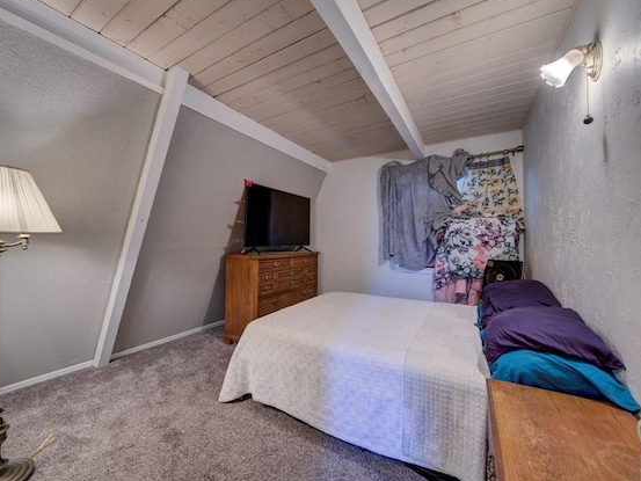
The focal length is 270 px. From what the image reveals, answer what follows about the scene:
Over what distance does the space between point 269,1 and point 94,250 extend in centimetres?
198

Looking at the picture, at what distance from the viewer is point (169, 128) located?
182cm

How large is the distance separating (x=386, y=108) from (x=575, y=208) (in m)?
1.26

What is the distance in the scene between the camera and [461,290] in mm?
2905

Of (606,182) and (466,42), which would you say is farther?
(466,42)

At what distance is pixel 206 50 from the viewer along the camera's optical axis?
1.58 metres

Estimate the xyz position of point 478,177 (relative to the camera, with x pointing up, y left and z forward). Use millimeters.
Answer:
(684, -1723, 2965)

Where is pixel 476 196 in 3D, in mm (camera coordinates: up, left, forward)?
(479, -1703, 2953)

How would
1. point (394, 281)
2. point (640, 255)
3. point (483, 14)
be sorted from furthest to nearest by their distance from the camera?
1. point (394, 281)
2. point (483, 14)
3. point (640, 255)

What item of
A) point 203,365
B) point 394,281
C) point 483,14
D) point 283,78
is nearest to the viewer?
point 483,14

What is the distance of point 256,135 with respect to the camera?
2626mm

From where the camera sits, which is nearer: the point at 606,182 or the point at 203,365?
the point at 606,182

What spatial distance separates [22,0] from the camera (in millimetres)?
1186

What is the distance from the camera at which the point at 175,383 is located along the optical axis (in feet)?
6.34

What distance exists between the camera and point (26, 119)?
4.55 feet

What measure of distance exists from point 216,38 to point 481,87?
73.1 inches

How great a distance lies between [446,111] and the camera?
7.79ft

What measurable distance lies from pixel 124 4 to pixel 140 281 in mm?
1936

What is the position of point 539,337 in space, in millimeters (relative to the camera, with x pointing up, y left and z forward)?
(-369, -829, 1036)

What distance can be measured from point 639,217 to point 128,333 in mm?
3223

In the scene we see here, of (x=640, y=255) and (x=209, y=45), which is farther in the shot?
(x=209, y=45)

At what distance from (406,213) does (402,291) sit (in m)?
0.97

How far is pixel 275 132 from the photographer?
112 inches
